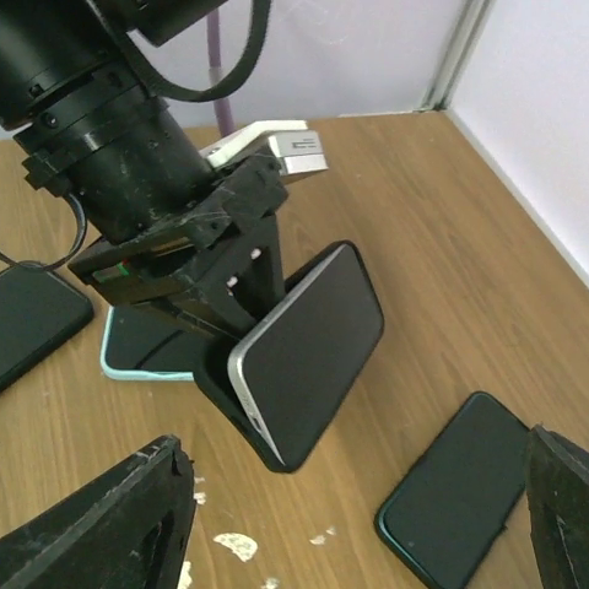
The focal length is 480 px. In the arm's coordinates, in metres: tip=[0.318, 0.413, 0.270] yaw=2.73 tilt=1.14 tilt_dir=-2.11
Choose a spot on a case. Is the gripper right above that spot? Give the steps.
Case: at (214, 381)
Going straight down, the gripper lands: below the image
Error right in the image ≈ -0.037 m
Error up in the image ≈ 0.073 m
Image right, in the arm's axes = (cos(yaw), sin(yaw)) = (cos(2.73), sin(2.73)) = (-0.916, 0.400)
Image up, in the arm's axes = (-sin(yaw), cos(yaw)) = (-0.400, -0.916)
Move = error right × image right + error up × image up = -0.037 × (-0.916, 0.400) + 0.073 × (-0.400, -0.916) = (0.005, -0.082) m
Target = tip + move = (0.318, 0.413) + (0.005, -0.082) = (0.323, 0.331) m
Distance to move = √(0.005² + (-0.082)²) = 0.082 m
Lined up (within 0.02 m)? 0.082 ≥ 0.02, so no
